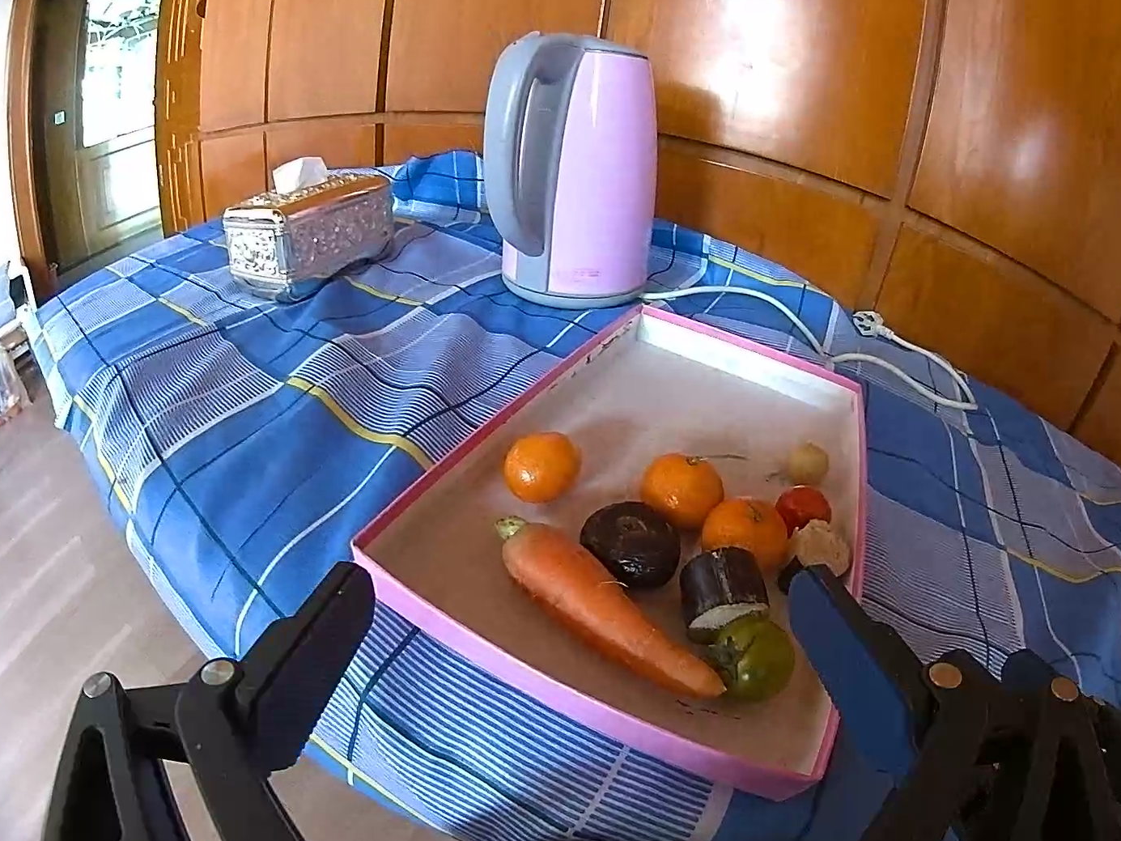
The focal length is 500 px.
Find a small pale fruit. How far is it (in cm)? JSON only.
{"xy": [809, 463], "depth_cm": 26.4}
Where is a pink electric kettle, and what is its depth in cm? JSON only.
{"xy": [575, 172], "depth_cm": 36.4}
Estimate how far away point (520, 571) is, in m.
0.180
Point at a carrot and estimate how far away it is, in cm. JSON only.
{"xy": [601, 603], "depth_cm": 16.9}
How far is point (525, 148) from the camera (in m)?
0.358
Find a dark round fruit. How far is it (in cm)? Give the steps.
Location: (632, 544)
Edges: (601, 509), (671, 579)
Apparent size = √((671 - 601)² + (579 - 509)²) = 99 px
True size ≈ 4.2 cm
Distance from the camera = focal length · true size / apparent size = 500 · 4.2 / 99 = 21.2 cm
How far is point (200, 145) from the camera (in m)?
0.863
